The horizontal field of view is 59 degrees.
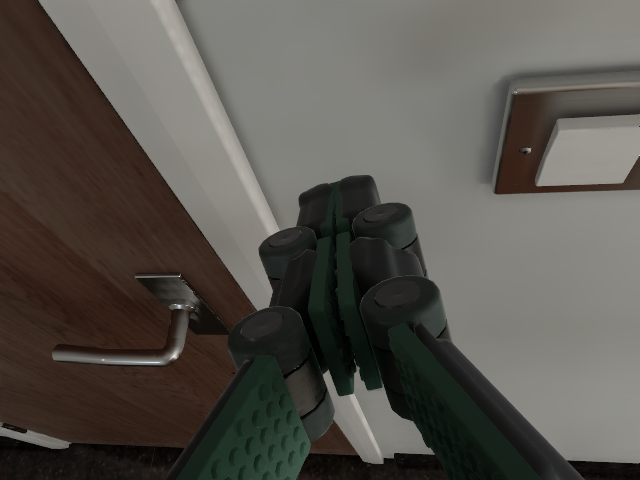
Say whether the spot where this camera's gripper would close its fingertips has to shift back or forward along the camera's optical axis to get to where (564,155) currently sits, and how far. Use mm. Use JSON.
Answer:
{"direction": "forward", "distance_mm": 107}

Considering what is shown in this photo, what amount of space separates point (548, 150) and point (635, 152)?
4.1cm

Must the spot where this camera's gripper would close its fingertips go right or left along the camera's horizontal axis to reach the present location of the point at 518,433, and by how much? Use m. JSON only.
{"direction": "right", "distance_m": 0.018}

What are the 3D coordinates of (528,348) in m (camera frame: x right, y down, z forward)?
(0.216, 0.113, 0.588)

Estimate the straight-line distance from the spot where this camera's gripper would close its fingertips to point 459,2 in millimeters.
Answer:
116

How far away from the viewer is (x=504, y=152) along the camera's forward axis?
28.8 centimetres

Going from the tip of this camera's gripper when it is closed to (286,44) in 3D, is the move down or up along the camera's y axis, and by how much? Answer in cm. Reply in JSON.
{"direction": "up", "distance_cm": 8.5}

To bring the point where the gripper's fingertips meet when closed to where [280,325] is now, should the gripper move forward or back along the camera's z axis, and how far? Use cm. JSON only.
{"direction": "back", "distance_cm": 5.9}

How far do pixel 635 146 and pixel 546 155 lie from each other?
3.9 cm

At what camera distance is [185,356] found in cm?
70.4

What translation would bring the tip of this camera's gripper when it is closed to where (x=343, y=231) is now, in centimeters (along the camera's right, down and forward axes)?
(-0.1, -0.2, -1.8)

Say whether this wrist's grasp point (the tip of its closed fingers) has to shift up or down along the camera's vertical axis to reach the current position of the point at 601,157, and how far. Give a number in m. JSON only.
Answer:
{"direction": "up", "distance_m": 0.040}

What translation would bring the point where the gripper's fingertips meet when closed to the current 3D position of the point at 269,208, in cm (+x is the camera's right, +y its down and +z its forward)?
(-4.1, -2.0, 19.9)

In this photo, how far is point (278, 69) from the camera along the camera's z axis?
260 mm

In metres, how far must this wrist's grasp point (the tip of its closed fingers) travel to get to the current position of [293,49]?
0.12

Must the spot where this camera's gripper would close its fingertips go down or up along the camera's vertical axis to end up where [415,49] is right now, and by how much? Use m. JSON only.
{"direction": "up", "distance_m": 0.082}

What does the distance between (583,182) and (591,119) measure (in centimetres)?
5.4

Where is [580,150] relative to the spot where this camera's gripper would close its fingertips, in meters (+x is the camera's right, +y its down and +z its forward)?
(0.117, -0.042, 0.101)

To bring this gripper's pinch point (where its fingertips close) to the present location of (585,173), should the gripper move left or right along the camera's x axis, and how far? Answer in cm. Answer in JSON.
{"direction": "right", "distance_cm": 12.9}

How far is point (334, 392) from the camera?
75.5 cm
